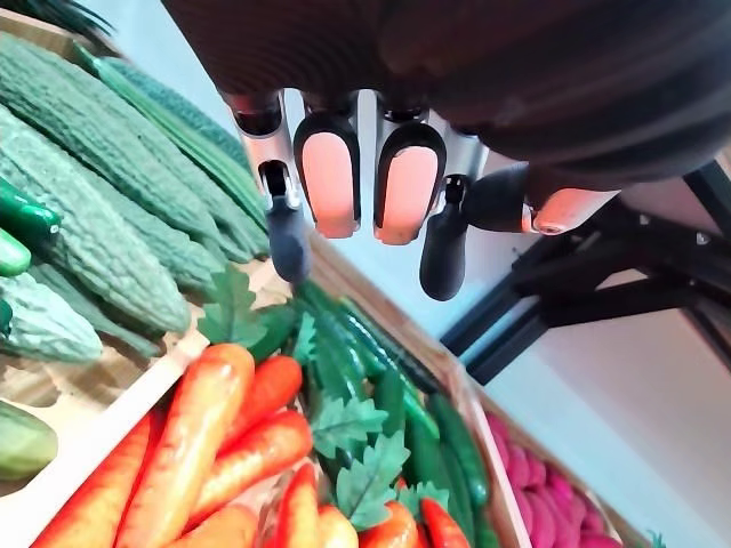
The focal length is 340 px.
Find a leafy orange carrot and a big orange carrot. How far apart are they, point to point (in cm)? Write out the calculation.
Leafy orange carrot: pixel (280, 440), depth ≈ 25.3 cm
Big orange carrot: pixel (191, 411), depth ≈ 19.4 cm
Difference in the image plane ≈ 5.4 cm
Depth difference = 25.3 - 19.4 = 5.9 cm
Distance = sqrt(difference in the image plane^2 + depth difference^2) = sqrt(5.4^2 + 5.9^2) = 8.0 cm
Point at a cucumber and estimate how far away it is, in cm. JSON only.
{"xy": [438, 405], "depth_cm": 44.2}
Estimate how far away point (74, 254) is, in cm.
19.3
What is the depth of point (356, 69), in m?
0.069
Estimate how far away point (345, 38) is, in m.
0.062
